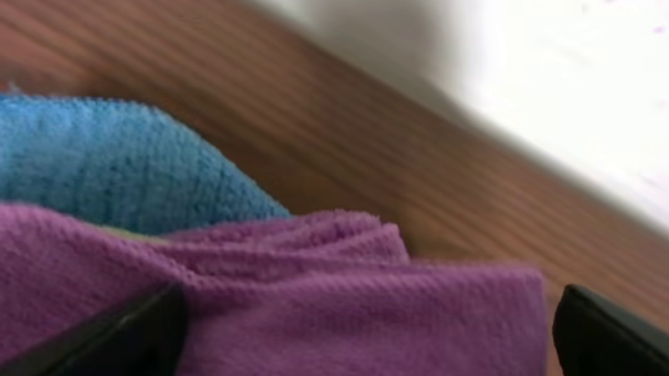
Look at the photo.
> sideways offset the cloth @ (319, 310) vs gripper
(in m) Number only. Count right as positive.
-0.010
